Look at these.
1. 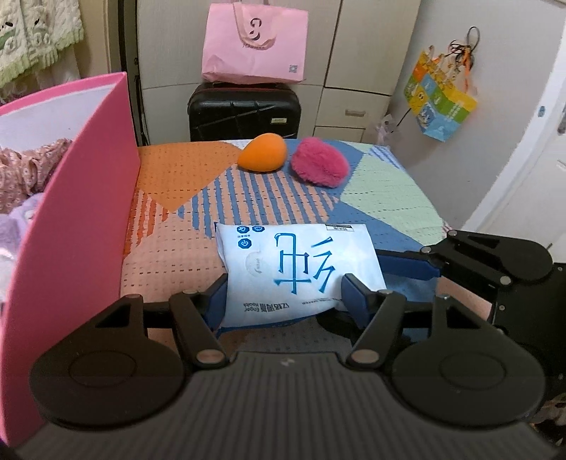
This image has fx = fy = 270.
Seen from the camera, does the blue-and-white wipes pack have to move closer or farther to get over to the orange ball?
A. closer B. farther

B. farther

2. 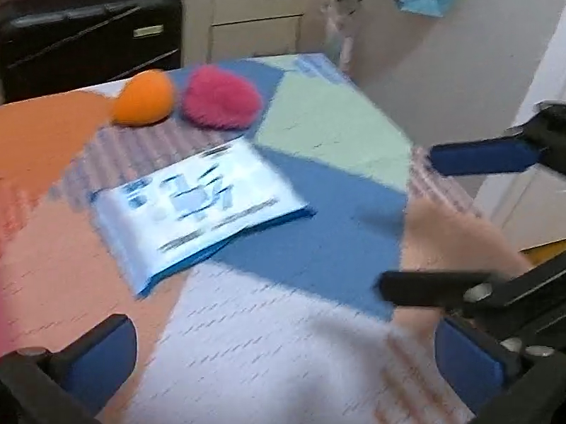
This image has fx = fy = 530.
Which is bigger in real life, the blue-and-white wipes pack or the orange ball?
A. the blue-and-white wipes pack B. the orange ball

A. the blue-and-white wipes pack

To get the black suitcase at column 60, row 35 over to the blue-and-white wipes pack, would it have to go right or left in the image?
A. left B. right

B. right

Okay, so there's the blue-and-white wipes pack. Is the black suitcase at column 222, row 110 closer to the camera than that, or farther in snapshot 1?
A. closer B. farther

B. farther

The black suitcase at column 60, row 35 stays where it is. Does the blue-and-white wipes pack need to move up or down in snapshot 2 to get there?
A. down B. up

B. up

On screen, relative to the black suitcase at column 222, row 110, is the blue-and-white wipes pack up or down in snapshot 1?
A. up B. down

B. down

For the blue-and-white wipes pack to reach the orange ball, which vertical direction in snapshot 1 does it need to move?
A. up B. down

A. up

